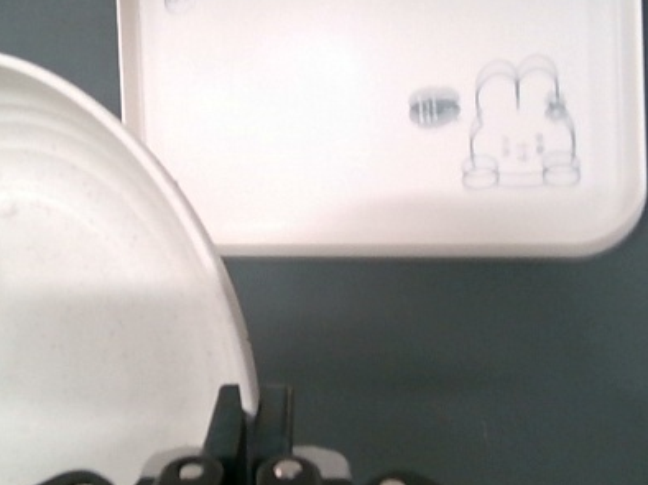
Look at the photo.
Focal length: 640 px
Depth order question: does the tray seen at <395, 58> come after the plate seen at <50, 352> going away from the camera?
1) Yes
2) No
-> 1
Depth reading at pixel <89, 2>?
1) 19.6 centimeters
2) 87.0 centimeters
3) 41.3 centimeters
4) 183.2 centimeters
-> 3
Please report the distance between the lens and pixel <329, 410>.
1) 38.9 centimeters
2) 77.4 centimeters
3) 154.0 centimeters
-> 1
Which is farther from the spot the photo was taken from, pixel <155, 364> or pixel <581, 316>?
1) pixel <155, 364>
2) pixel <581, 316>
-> 2
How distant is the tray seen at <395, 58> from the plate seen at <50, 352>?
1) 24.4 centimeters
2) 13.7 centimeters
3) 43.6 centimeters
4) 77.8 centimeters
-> 1
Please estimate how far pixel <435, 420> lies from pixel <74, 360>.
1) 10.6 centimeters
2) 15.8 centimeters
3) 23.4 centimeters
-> 3
